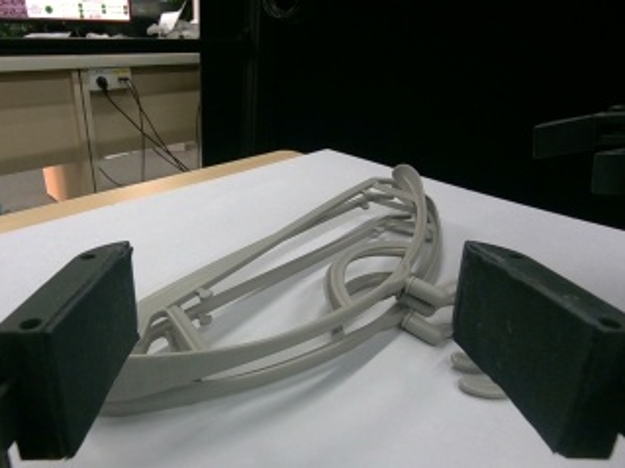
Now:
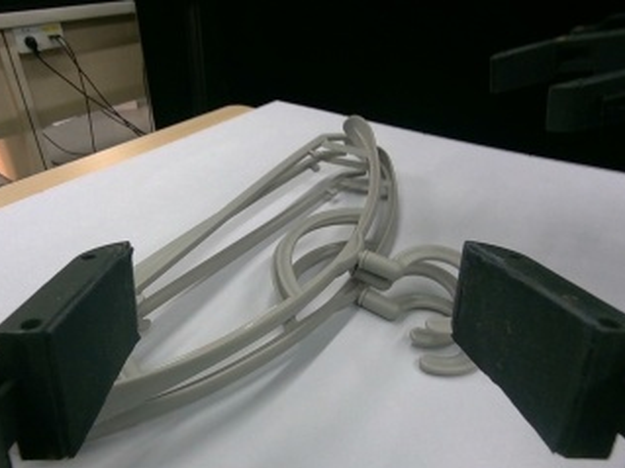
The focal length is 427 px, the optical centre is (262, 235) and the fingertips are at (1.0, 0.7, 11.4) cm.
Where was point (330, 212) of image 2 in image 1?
[379, 242]
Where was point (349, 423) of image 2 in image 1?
[391, 427]
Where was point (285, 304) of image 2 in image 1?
[334, 313]
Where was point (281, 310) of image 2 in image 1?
[330, 317]
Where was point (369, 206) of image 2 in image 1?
[415, 243]
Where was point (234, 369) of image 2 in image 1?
[286, 365]
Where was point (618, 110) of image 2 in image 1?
out of view
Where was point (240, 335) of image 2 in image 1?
[291, 334]
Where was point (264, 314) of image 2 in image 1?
[314, 319]
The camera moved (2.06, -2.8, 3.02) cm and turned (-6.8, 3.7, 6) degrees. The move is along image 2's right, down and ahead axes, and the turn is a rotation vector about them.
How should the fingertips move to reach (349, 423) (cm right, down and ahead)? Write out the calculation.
Same point in image 1: (391, 427)
Lens distortion: small
Without the rotation = (391, 427) rotated by (6.8, -3.7, -6) degrees = (372, 354)
Disparity in y = 354 − 423 = -69 px
Pixels from centre = 354 − 235 = 119 px
Depth = (focal length × move down − pixels from centre × move ahead) ÷ disparity = (427 × (-2.8) − 119 × 3.02) ÷ (-69) = (-1195.6 − 359.38) ÷ (-69) = -1554.98 ÷ (-69) = 22.5 cm
Right of the camera = (x − centre x) × depth ÷ focal length = (349 − 262) × 22.5 ÷ 427 = 4.6 cm
Down from the camera = (y − centre y) × depth ÷ focal length = (423 − 235) × 22.5 ÷ 427 = 9.9 cm
From the fingertips = (right, down, depth) − fingertips = (4.6, 9.9, 22.5) − (1.0, 0.7, 11.4) = (3.6, 9.2, 11.1) cm
Between the fingers? no
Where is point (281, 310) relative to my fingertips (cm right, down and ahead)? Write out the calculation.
Same point in image 1: (330, 317)
Lens distortion: small
Without the rotation = (330, 317) rotated by (6.8, -3.7, -6) degrees = (307, 259)
Disparity in y = 259 − 310 = -51 px
Pixels from centre = 259 − 235 = 24 px
Depth = (focal length × move down − pixels from centre × move ahead) ÷ disparity = (427 × (-2.8) − 24 × 3.02) ÷ (-51) = (-1195.6 − 72.48) ÷ (-51) = -1268.08 ÷ (-51) = 24.9 cm
Right of the camera = (x − centre x) × depth ÷ focal length = (281 − 262) × 24.9 ÷ 427 = 1.1 cm
Down from the camera = (y − centre y) × depth ÷ focal length = (310 − 235) × 24.9 ÷ 427 = 4.4 cm
From the fingertips = (right, down, depth) − fingertips = (1.1, 4.4, 24.9) − (1.0, 0.7, 11.4) = (0.1, 3.7, 13.5) cm
Between the fingers? no
